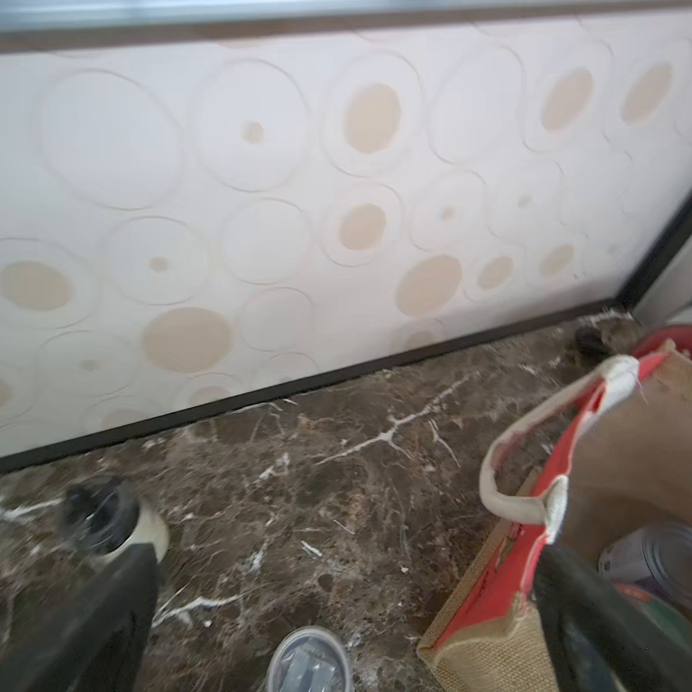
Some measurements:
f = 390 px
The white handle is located 28.5 centimeters from the end effector's fingertips.
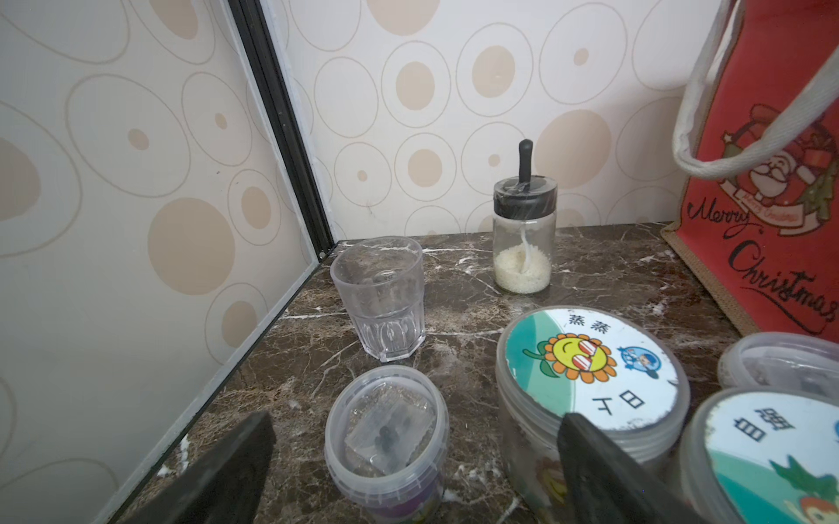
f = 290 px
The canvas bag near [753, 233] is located 34.5 centimeters from the end effector's fingertips.
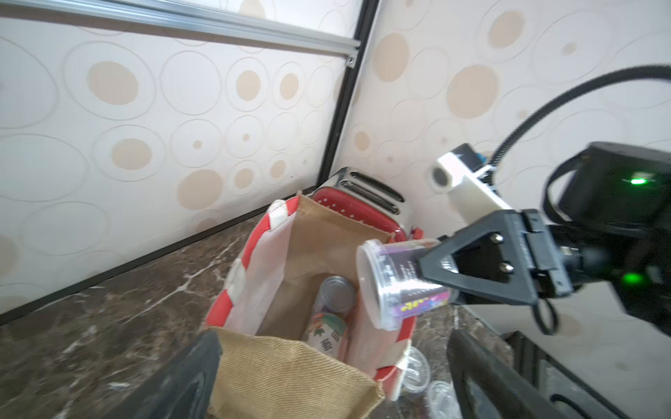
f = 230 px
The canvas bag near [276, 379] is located 22.0 centimeters from the end effector's fingertips.
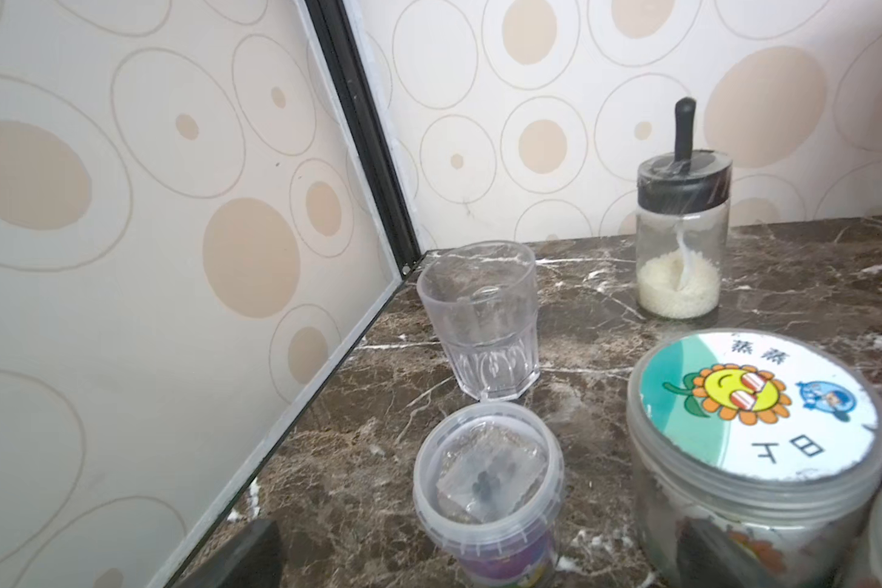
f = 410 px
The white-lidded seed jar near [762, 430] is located 10.7 centimeters from the end effector's fingertips.
